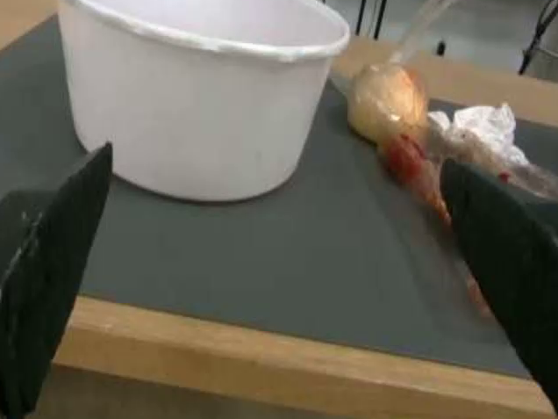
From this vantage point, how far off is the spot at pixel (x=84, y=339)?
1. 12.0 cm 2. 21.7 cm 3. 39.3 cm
2
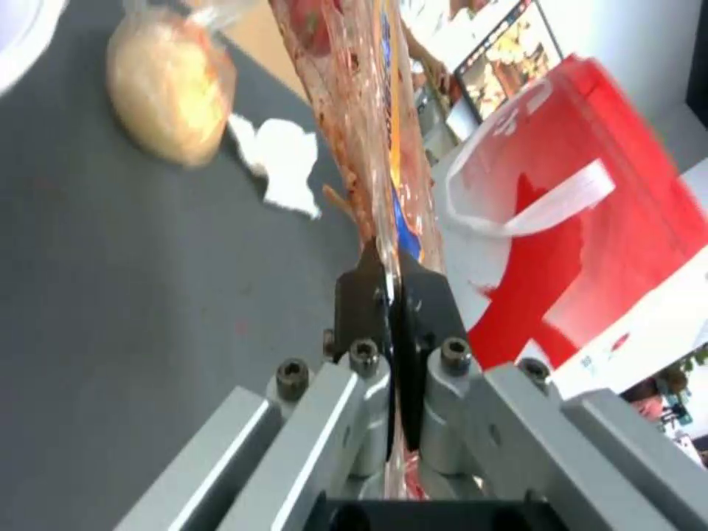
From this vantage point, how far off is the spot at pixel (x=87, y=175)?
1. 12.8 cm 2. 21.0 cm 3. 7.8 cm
2
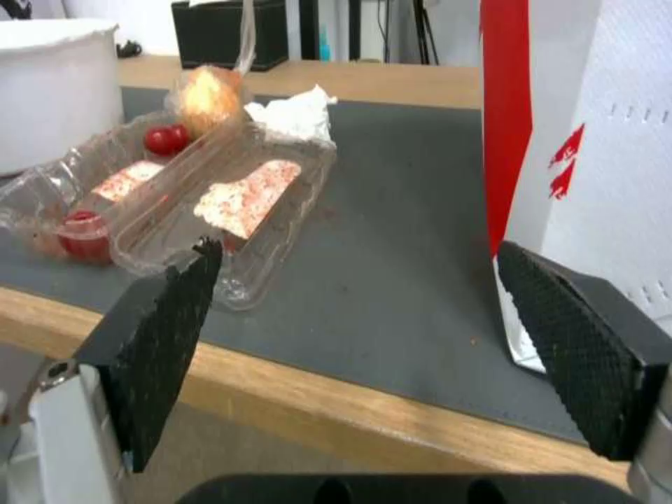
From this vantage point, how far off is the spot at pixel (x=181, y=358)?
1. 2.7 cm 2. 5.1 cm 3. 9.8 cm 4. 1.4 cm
3
